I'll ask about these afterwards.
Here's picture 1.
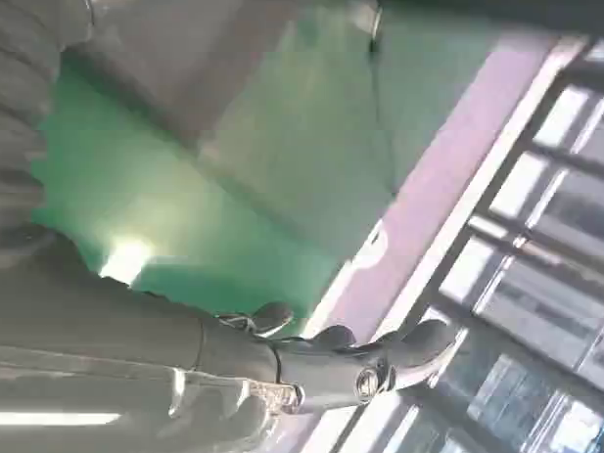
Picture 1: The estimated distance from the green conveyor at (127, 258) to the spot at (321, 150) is 0.235 m.
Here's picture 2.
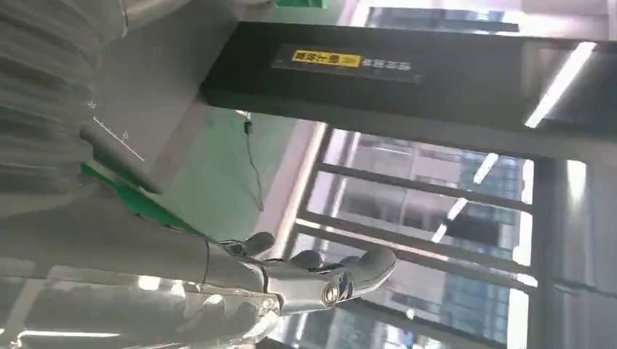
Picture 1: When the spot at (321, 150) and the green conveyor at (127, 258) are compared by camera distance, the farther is the spot at (321, 150).
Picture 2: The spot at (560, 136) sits 0.313 m from the camera.
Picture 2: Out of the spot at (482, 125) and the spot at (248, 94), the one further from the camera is the spot at (248, 94).
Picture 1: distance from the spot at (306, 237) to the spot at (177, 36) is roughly 0.315 m
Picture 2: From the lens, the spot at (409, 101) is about 0.360 m away.
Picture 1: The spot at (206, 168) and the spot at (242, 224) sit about 0.093 m from each other.
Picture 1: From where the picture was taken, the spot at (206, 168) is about 0.385 m away.
